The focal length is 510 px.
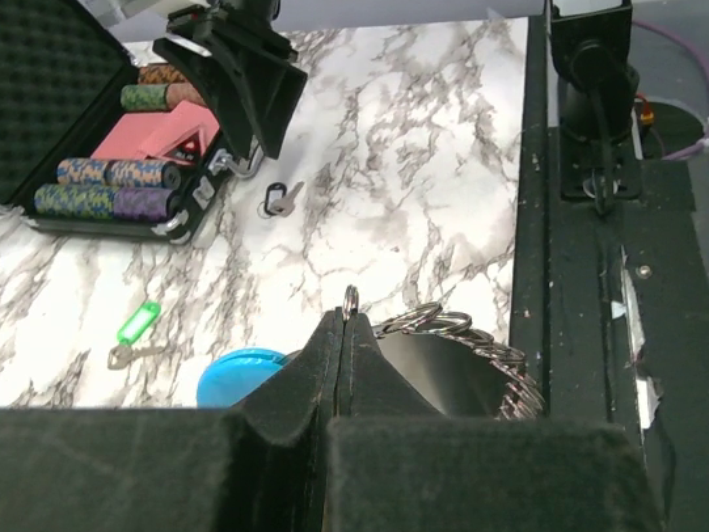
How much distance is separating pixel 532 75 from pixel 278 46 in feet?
1.077

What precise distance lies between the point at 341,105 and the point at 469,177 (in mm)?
210

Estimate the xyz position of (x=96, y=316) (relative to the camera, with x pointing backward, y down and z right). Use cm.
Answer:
(-50.7, 4.9, -25.2)

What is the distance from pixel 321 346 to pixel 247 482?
7.2 centimetres

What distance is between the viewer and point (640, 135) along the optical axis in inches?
20.21

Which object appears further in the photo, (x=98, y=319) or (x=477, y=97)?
(x=477, y=97)

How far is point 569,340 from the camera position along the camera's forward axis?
0.396m

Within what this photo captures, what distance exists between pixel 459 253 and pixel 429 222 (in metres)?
0.049

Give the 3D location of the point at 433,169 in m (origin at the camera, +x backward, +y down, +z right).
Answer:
(-0.540, -0.102, 0.083)

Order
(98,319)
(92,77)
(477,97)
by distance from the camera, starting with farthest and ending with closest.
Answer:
(92,77)
(477,97)
(98,319)

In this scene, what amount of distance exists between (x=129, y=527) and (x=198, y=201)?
1.764 ft

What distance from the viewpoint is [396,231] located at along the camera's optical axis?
0.497 m

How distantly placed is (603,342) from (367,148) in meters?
0.323

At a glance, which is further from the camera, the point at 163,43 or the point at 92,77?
the point at 92,77

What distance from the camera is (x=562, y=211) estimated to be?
472 mm

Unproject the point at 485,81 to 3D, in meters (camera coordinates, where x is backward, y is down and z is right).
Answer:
(-0.614, -0.223, 0.159)

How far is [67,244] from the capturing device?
1.907ft

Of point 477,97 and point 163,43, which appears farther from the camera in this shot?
point 477,97

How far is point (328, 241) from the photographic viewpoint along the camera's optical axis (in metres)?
0.507

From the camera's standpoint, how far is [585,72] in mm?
418

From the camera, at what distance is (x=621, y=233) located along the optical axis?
1.448 feet

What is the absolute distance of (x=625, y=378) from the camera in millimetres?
369

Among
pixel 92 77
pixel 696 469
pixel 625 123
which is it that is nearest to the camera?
pixel 696 469
